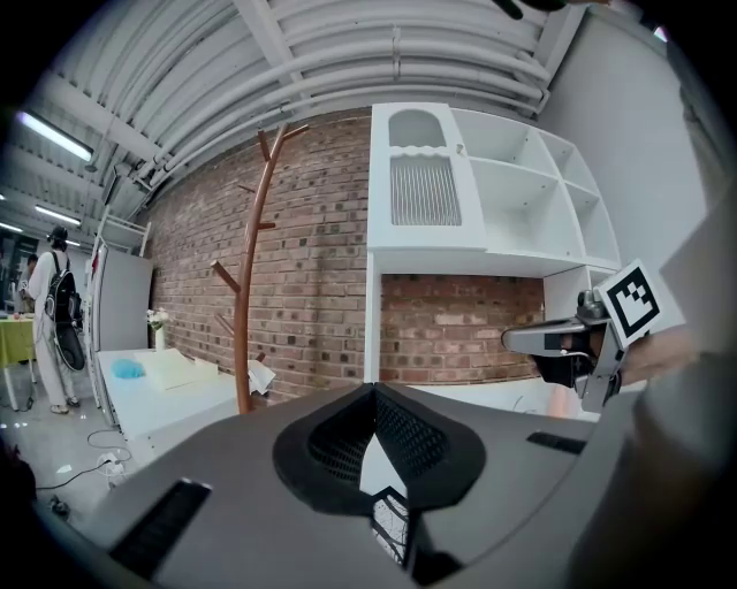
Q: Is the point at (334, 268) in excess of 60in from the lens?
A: No.
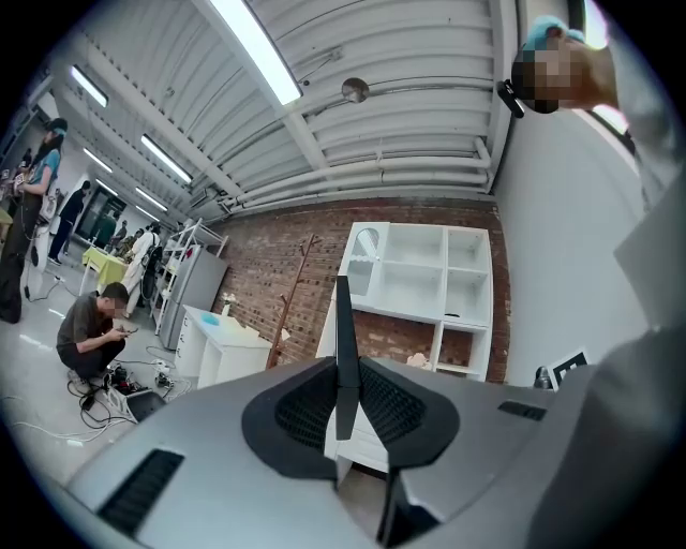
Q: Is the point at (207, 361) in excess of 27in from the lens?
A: Yes.
